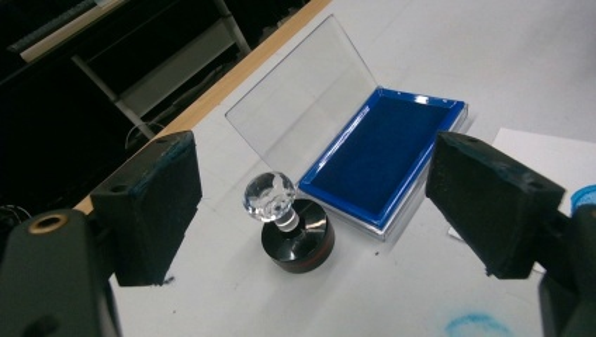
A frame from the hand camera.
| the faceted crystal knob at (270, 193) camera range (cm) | 19.1 |
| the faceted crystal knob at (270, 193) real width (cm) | 3.1 |
